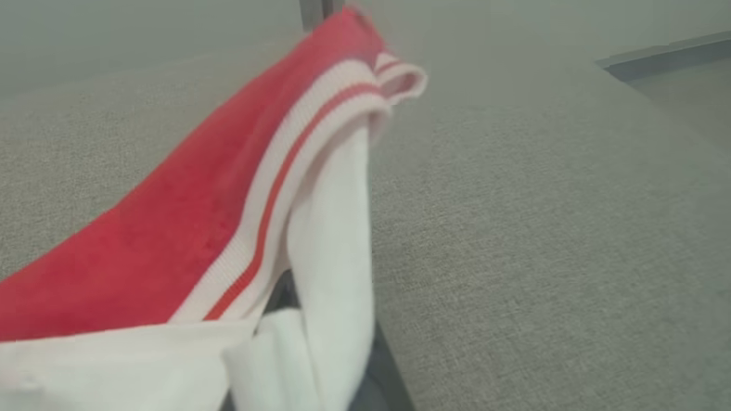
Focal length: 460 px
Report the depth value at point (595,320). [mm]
184
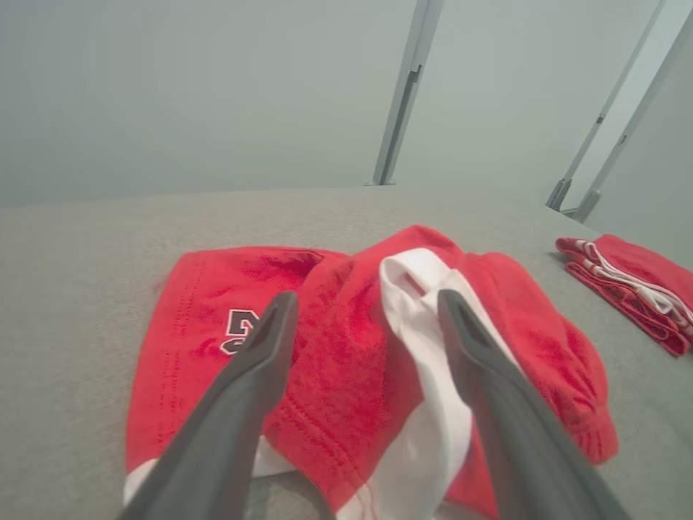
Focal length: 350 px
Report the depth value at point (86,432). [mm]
149
